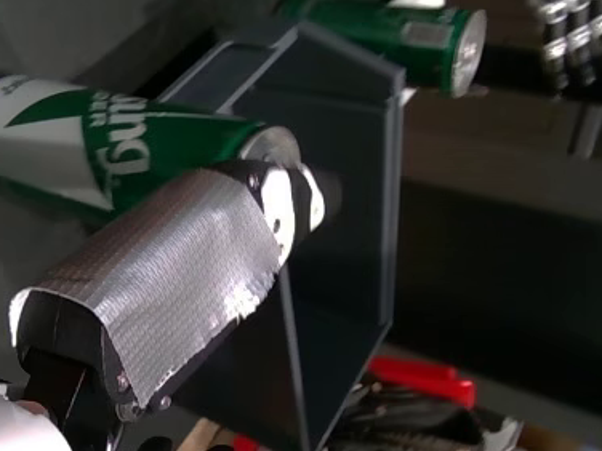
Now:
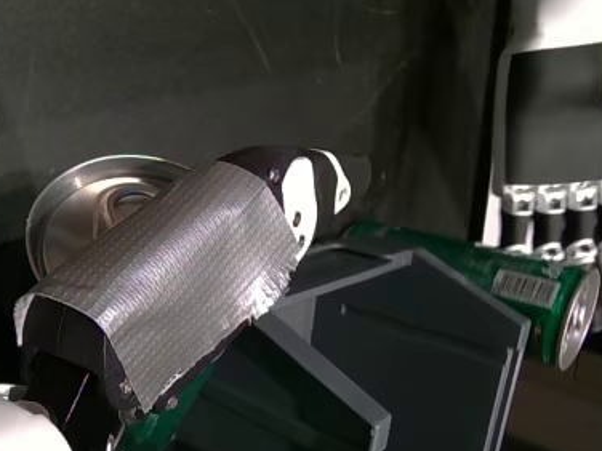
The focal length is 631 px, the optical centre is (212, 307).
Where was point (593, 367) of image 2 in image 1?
[502, 106]
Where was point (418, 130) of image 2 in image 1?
out of view
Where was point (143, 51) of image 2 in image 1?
out of view
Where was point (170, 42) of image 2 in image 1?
out of view
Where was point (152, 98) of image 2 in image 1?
out of view
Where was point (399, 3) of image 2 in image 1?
out of view
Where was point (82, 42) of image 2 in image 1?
out of view
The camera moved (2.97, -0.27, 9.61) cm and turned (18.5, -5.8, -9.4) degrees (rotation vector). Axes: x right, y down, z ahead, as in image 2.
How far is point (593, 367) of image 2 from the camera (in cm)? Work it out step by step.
In image 1: (502, 106)
Lens distortion: small
Without the rotation = (502, 106) rotated by (-18.5, 5.8, 9.4) degrees = (584, 366)
Disparity in x = 584 - 593 = -9 px, too small to triangulate
Estimated depth: about 181.2 cm
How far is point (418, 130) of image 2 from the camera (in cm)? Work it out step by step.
In image 1: out of view, so can't triangulate
Estimated depth: about 41.4 cm
